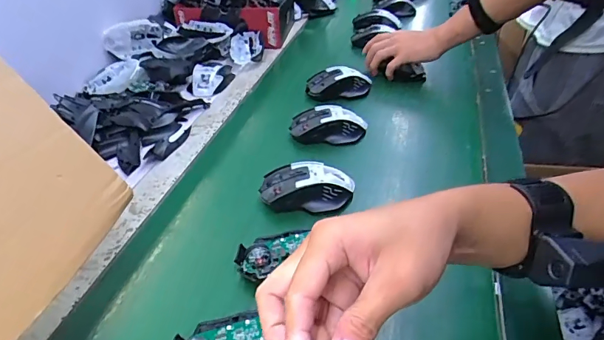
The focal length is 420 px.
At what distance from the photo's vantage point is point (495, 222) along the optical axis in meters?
0.31

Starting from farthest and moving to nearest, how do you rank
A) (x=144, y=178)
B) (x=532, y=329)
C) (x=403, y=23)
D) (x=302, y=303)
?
(x=403, y=23) → (x=144, y=178) → (x=532, y=329) → (x=302, y=303)

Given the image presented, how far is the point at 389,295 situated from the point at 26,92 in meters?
0.33

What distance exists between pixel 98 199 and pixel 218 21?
0.68 metres

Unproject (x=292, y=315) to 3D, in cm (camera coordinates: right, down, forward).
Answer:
(-0.5, 8.2, 23.8)

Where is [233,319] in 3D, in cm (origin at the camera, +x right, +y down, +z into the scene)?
(-6.5, 14.2, 39.7)

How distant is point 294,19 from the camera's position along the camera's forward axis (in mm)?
1080

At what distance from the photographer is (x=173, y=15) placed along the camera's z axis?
0.95 m

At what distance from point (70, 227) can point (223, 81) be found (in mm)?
527

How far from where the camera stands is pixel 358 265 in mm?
259

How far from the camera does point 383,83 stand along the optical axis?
0.77 metres

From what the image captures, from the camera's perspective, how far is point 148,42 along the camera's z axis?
0.86m

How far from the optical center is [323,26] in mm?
1088

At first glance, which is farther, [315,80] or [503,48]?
[503,48]

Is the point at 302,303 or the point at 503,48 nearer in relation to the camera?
the point at 302,303

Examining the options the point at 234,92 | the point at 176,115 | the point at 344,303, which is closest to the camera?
the point at 344,303

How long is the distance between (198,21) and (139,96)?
281 millimetres

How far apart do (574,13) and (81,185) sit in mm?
775

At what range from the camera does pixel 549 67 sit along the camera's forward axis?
28.29 inches

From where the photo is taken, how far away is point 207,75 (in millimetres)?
792

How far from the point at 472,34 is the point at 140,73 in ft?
2.05

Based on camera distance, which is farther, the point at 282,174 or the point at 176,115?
the point at 176,115

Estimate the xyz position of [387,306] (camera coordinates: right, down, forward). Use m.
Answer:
(0.049, 0.078, 0.241)
